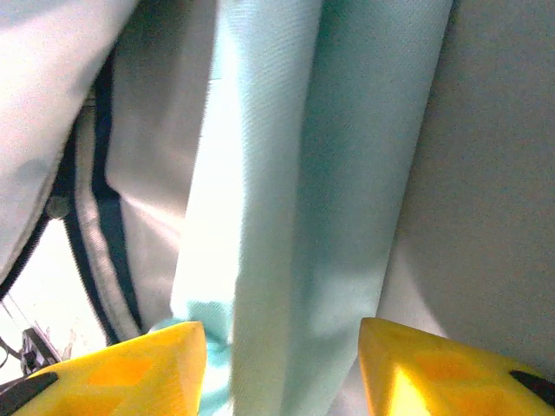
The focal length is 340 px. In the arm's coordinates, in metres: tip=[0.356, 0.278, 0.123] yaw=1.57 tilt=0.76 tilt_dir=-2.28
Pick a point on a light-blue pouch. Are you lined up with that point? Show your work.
Light-blue pouch: pixel (294, 173)
Where the gripper would land if lowered vertically: (282, 336)
Gap right in the picture ≈ 0.010 m
Gap up in the picture ≈ 0.044 m
Picture right, in the arm's axes = (cos(yaw), sin(yaw)) = (cos(1.57), sin(1.57)) = (0.001, 1.000)
Picture up, in the arm's axes = (-sin(yaw), cos(yaw)) = (-1.000, 0.001)
Move = gap right × picture right + gap up × picture up = 0.010 × (0.001, 1.000) + 0.044 × (-1.000, 0.001) = (-0.044, 0.010) m
Goal = tip + move = (0.356, 0.278) + (-0.044, 0.010) = (0.312, 0.288) m
Distance to move = √((-0.044)² + 0.010²) = 0.045 m
Lined up (within 0.02 m)? 0.045 ≥ 0.02, so no
